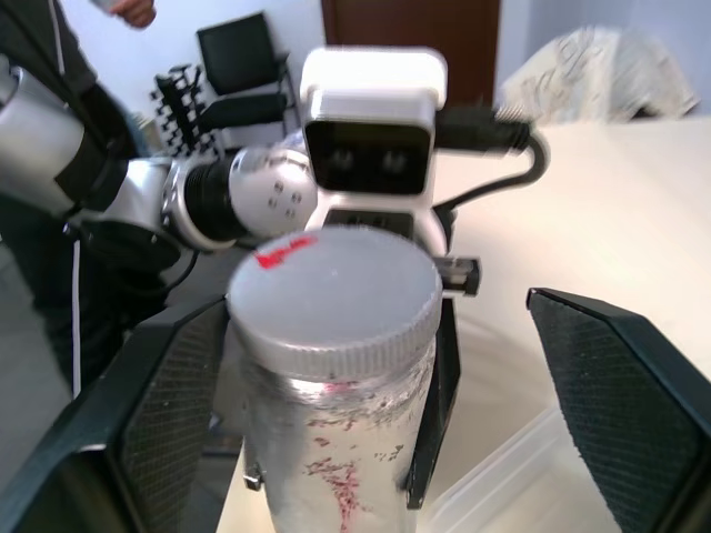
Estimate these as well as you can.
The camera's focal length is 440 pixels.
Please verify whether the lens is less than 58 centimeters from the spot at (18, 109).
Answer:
Yes
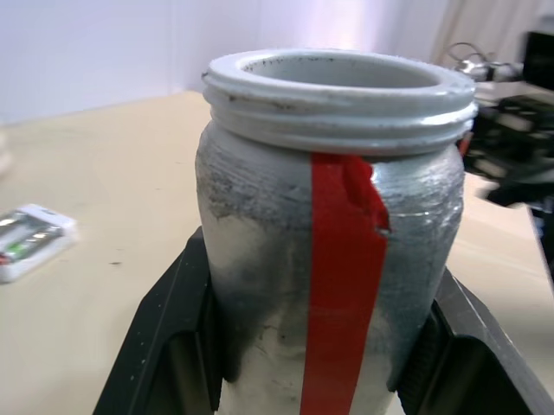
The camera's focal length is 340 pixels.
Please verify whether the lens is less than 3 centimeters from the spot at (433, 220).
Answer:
No
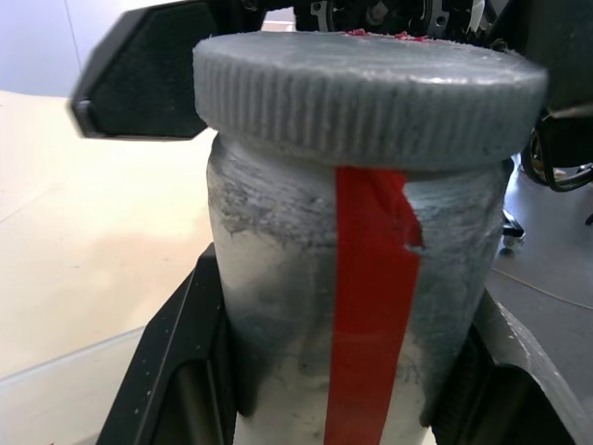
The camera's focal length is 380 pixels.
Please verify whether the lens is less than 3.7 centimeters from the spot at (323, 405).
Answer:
No
